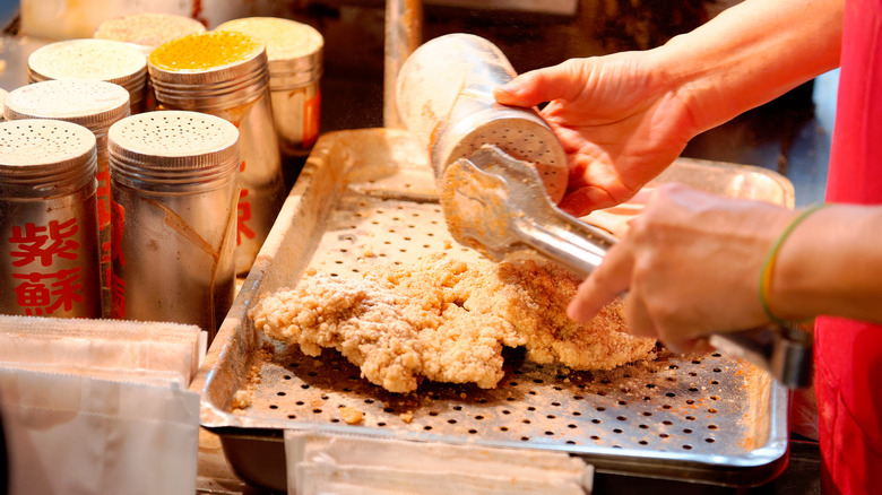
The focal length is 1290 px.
Say the depth of the metal tongs located at <534, 223>.
A: 1237 millimeters
B: 4172 millimeters
C: 674 millimeters
D: 2272 millimeters

C

What depth does the camera see the aluminum canister located at <239, 103> at?
A: 1307 millimeters
B: 826 millimeters
C: 2067 millimeters

B

please estimate depth for the perforated metal tray located at <532, 400>
A: 704 millimeters
B: 174 millimeters
C: 1417 millimeters
D: 350 millimeters

A

Give me the depth of the point at <582, 33>.
A: 519 millimeters
B: 953 millimeters

B

How far back from the point at <85, 184> is the point at <398, 246> along the optical axis?
A: 148 millimeters
B: 62 millimeters
C: 96 millimeters

A

How far into the scene is the point at <15, 220>, counting from the camera?
A: 684 millimeters
B: 176 millimeters
C: 347 millimeters
D: 89 millimeters

A

